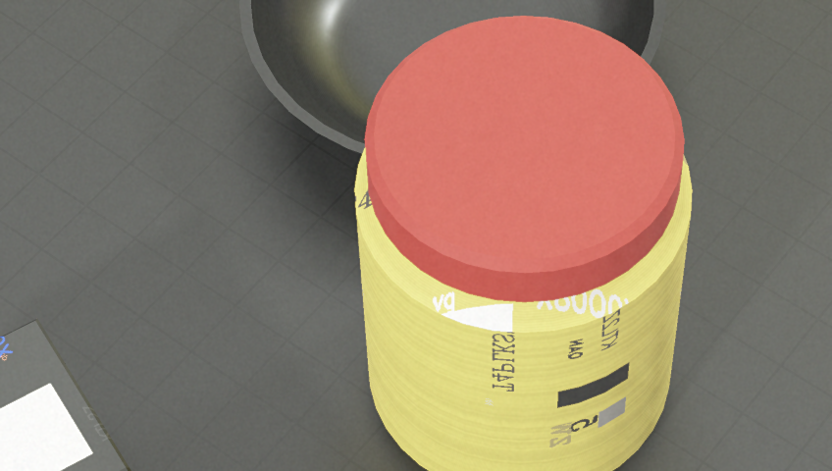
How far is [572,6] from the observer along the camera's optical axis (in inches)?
24.91

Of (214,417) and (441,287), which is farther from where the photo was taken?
(214,417)

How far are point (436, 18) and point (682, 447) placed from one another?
14.1 cm

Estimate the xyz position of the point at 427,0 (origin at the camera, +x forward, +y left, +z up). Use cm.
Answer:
(63.8, -0.3, 6.3)

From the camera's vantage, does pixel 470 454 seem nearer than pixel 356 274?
Yes

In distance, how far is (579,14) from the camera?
0.631 m

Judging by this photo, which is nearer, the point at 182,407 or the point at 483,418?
the point at 483,418

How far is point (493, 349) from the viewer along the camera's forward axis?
1.634 feet

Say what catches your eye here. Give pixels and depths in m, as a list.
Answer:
- jar (522, 247): 0.479 m

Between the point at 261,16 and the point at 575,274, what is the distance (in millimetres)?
164

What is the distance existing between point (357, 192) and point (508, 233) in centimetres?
4.4

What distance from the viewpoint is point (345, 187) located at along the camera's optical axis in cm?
60.9

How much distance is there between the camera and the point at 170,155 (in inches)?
24.25

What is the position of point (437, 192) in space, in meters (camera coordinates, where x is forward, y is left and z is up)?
(0.487, -0.004, 0.009)

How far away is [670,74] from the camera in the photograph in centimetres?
62.7

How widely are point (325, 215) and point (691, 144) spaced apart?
0.096m

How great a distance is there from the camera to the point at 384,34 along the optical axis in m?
0.632

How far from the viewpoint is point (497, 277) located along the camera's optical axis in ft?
1.575
